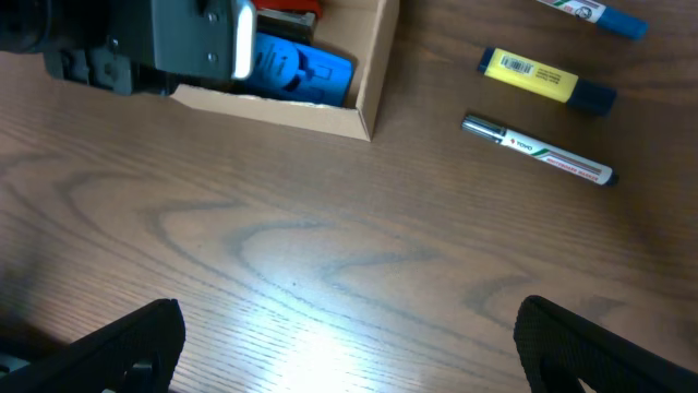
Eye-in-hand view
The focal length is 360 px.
Figure out the length of the black cap at (592, 98). In inches, please.
Answer:
1.3 in
Ignore everything else; how wide is the black cap at (592, 98), in inches?
Answer:
0.9 in
